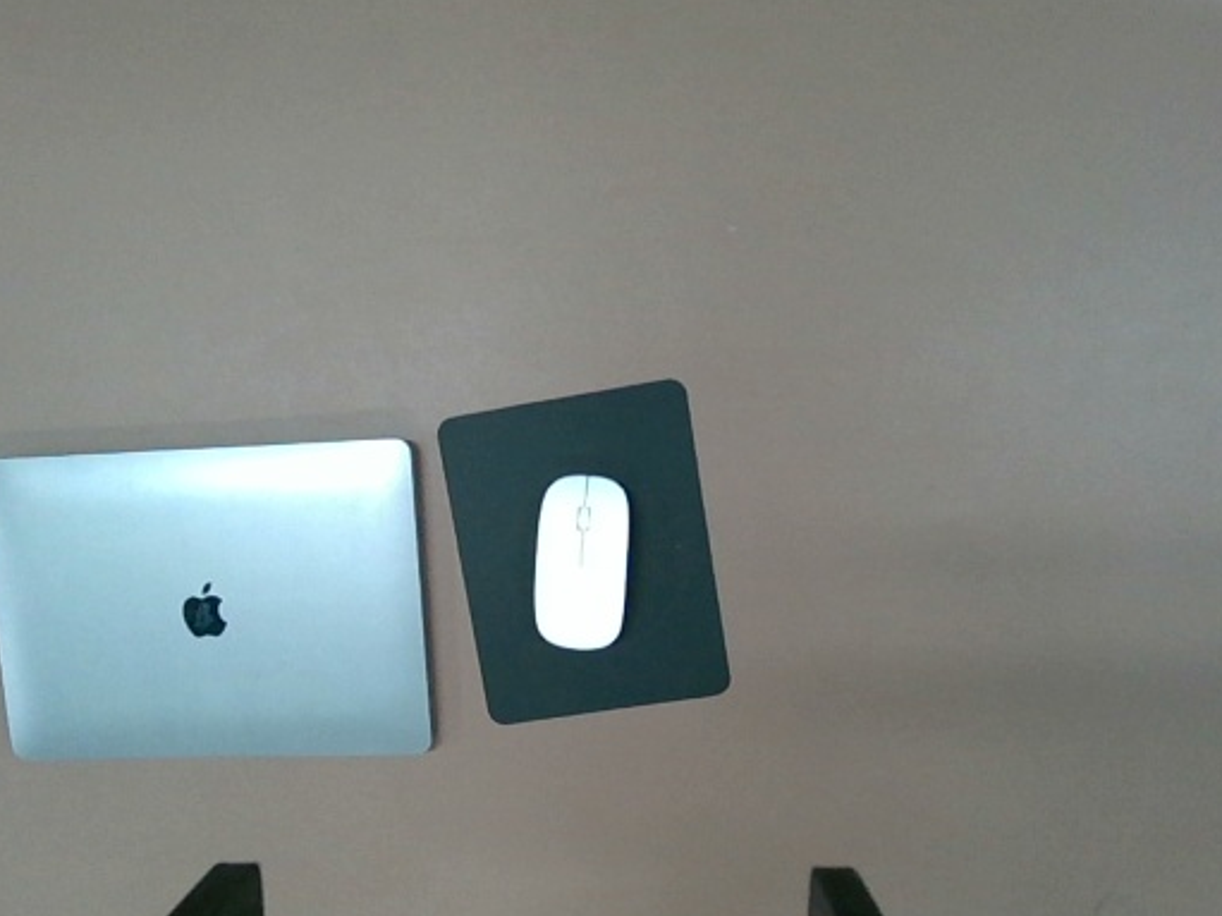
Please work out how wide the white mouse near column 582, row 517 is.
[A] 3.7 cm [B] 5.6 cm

B

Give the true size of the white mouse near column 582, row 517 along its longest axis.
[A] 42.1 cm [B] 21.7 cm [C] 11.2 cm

C

